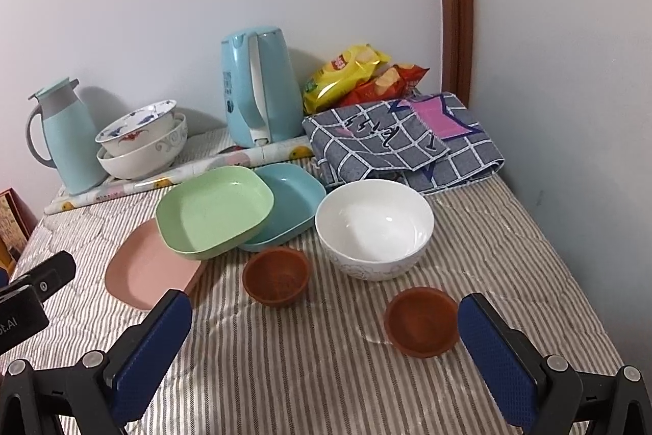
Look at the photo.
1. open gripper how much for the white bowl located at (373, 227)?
approximately 118 mm
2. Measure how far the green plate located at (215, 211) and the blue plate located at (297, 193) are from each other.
approximately 116 mm
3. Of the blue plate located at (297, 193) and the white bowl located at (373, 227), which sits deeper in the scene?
the blue plate
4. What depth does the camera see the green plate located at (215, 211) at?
approximately 391 mm
